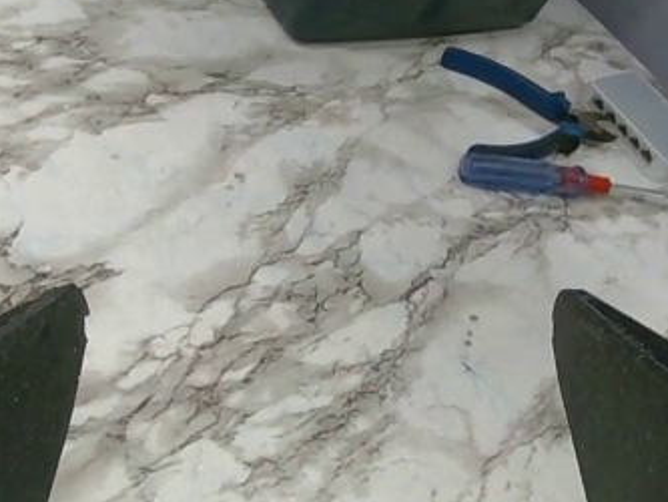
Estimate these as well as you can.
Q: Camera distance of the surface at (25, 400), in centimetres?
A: approximately 12.4 cm
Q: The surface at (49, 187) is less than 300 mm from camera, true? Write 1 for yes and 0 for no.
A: 0
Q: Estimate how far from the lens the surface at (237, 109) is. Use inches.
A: approximately 20.6 in
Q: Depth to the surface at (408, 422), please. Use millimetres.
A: approximately 419 mm
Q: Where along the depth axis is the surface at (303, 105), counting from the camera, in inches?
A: approximately 21.4 in
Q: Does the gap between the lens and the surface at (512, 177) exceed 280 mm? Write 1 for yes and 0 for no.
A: 1
